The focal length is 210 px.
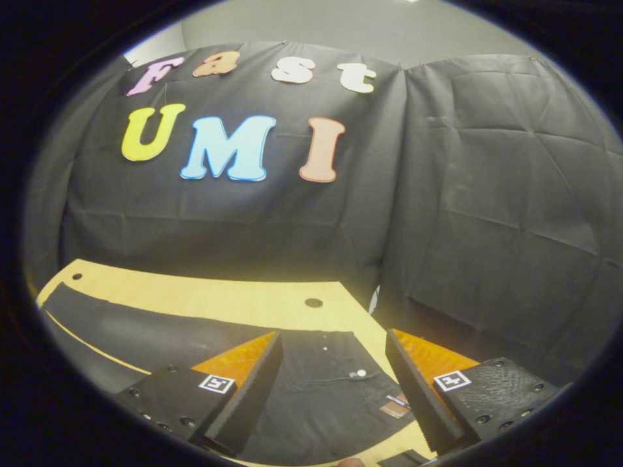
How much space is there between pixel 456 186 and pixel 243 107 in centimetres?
87.1

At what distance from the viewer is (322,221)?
0.845 m

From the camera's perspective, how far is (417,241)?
2.303ft

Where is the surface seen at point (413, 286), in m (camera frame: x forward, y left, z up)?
(0.692, -0.382, -0.227)

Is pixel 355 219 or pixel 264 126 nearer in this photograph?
pixel 264 126

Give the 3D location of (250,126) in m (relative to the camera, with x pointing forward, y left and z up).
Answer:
(0.687, 0.247, 0.468)

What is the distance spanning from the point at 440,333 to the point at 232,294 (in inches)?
27.90

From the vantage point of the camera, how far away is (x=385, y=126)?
2.600 ft

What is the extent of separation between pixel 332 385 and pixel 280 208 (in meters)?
0.680

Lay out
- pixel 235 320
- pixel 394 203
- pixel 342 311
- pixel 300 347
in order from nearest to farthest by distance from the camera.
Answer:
pixel 300 347, pixel 235 320, pixel 342 311, pixel 394 203

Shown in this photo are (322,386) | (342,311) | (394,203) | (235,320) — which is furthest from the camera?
(394,203)

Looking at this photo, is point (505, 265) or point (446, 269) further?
point (446, 269)

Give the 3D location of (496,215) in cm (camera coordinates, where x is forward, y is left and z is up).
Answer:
(42.9, -54.0, 6.8)

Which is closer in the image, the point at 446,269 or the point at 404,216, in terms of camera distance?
the point at 446,269

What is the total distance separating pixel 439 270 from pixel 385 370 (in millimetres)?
458

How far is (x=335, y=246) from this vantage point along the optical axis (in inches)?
34.67

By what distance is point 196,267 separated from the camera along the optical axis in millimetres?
731

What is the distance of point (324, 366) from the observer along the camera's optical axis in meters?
0.298

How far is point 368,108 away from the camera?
79.6 cm

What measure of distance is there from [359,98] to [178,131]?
816 mm

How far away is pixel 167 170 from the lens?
2.092ft

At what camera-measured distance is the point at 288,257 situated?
32.65 inches

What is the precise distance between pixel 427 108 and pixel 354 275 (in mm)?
948
